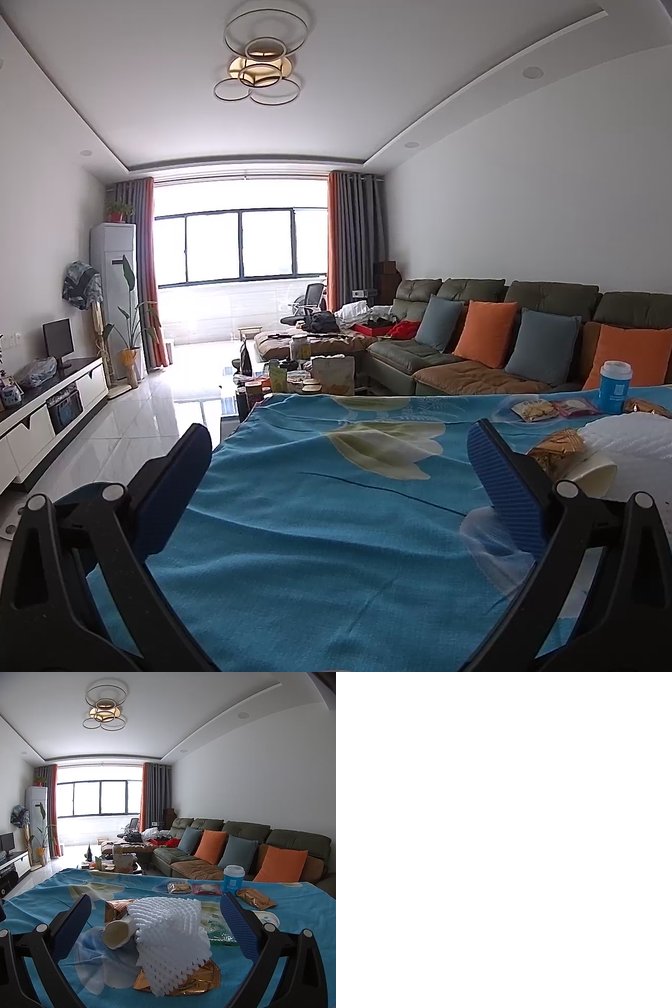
How far does the camera sit from the upright blue cup seen at (233, 880) in m? A rough figure will do. Digits only.
0.4
Which is at less depth: the tipped paper cup seen at (116, 934) or the cluttered coffee table seen at (115, 864)?
tipped paper cup
How much more distant than the green sofa seen at (247, 830) is point (188, 784) in m? A rough figure will do. Digits only.
1.6
7 meters: is point (81, 775) farther than that from the camera? True or false?
false
Where along the depth axis is point (74, 798), counting from the camera in m? A rough figure will do. Digits only.
4.3
Depth comparison between point (43, 922) and point (177, 775): which is farther?
point (177, 775)
depth from camera for point (192, 808)
Measure in m. A rough figure will do. Digits only.
3.2
What distance is there between the green sofa seen at (247, 830) and point (192, 808) in m? A rough figure will do. Digits only.
1.6
